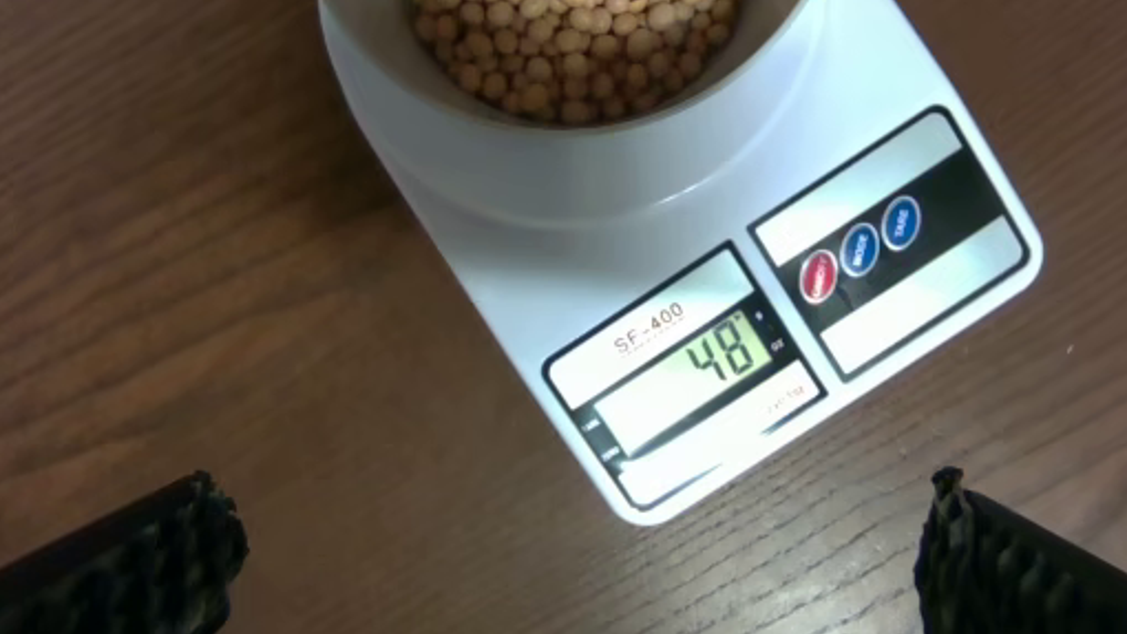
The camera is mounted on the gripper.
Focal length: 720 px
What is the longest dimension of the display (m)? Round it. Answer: 0.05 m
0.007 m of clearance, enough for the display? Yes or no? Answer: No
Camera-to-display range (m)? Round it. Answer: 0.21 m
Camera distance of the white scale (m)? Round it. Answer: 0.21 m
